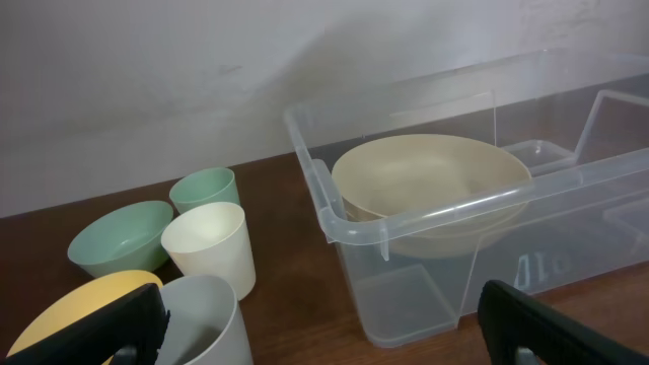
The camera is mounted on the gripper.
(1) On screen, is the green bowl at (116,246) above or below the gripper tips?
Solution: In the image, the green bowl at (116,246) is above the gripper tips.
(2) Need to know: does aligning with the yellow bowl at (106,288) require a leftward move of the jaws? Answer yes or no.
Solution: Yes
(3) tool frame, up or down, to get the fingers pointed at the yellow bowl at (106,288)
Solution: It's down in the gripper's frame.
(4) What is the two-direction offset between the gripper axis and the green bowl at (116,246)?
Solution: Move 27.8 centimetres to the left and 19.4 centimetres down.
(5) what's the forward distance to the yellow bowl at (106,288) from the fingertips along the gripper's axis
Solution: Approximately 16.7 centimetres.
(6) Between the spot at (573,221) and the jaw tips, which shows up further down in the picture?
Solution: The jaw tips are further down in the picture.
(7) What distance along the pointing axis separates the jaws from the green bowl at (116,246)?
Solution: About 28.0 centimetres.
